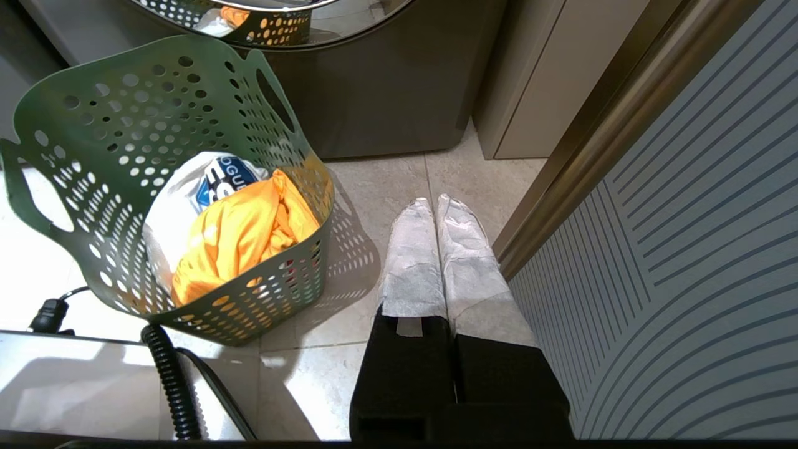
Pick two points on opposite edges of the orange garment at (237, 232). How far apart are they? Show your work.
Actual span ≈ 21.0 cm
Opposite edges: (177, 266), (302, 197)
Span in the image = sqrt((302 - 177)^2 + (266 - 197)^2) = 143 px
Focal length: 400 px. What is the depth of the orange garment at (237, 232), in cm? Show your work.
Distance = focal length * actual span / span in the image = 400 * 21.0 / 143 = 58.7 cm
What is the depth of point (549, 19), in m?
0.585
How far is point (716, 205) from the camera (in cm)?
23.2
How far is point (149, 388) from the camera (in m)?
0.401
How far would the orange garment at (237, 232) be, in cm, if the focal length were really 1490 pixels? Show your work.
Distance = focal length * actual span / span in the image = 1490 * 21.0 / 143 = 218.8 cm
